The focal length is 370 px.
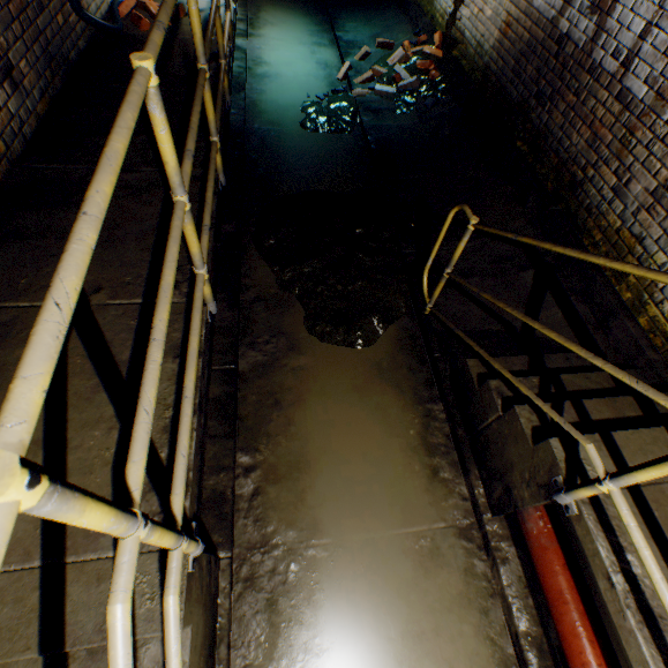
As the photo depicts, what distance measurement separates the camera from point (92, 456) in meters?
1.68

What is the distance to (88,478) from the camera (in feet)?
5.36

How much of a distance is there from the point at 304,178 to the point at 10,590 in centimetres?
431

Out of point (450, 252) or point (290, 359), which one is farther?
point (450, 252)

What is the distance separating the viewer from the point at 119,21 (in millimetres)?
3854

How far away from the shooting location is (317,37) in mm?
6964

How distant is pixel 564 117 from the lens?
3.42 metres

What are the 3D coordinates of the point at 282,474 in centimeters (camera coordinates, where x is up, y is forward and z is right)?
(-99, 266, -37)

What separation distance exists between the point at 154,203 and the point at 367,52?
5.58 meters

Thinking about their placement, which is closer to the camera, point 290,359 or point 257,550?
point 257,550

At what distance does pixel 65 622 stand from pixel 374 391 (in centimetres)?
221

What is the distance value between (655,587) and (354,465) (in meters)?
1.71

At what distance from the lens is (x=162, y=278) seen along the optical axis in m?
1.34

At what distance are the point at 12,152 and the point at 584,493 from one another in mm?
4080

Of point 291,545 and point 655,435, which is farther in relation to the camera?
point 291,545

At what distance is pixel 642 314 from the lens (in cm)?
281

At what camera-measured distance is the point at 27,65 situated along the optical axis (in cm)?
279

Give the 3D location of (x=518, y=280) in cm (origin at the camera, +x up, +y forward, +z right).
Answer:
(52, 351, 179)

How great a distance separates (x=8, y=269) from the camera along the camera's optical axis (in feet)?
7.10

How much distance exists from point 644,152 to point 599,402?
197cm

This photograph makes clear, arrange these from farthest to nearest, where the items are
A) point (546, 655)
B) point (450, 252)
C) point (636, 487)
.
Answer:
point (450, 252) → point (546, 655) → point (636, 487)

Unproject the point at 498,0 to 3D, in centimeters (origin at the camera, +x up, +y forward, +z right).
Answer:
(404, 428, 199)

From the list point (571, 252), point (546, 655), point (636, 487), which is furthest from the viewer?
point (546, 655)
